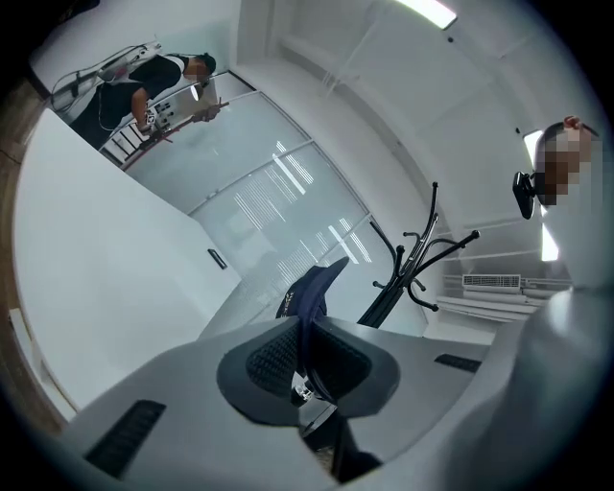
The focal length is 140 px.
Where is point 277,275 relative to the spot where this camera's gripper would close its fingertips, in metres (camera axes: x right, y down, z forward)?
(-0.227, 0.196, 1.085)

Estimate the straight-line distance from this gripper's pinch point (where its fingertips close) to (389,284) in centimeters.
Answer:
34.3

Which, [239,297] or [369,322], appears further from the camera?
[239,297]

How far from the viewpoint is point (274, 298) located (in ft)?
3.84

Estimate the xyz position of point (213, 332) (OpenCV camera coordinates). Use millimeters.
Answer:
(-762, 729, 1003)

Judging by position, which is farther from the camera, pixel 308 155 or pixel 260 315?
pixel 308 155

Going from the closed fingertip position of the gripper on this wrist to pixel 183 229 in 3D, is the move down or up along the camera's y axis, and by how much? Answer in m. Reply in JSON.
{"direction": "up", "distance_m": 0.137}

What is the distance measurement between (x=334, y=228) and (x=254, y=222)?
2.441 ft

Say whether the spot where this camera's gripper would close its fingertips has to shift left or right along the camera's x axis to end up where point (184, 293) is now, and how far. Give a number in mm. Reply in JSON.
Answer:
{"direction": "left", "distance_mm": 317}

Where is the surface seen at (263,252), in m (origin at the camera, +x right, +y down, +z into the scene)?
(-0.335, 0.054, 1.177)

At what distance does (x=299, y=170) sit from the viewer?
1341 millimetres

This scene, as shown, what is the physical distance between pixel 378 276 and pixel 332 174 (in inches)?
48.87

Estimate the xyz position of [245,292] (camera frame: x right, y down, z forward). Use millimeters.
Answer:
(-479, 383, 1108)

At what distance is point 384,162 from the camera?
1673mm

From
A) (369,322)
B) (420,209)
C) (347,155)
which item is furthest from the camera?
(420,209)

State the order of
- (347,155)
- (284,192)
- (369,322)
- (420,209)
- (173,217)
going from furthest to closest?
(420,209) > (347,155) > (284,192) > (173,217) > (369,322)

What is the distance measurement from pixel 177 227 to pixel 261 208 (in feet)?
2.37

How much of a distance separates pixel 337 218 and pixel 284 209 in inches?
20.91

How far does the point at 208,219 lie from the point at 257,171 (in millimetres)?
606

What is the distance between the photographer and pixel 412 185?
179.8 centimetres

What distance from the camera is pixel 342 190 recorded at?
1.47 metres

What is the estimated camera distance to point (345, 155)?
59.33 inches

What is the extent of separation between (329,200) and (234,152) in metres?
1.04

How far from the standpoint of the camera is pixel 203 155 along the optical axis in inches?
41.88

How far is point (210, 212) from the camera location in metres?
1.06

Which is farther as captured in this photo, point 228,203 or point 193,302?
point 228,203

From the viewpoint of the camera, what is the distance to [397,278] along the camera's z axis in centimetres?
35.7
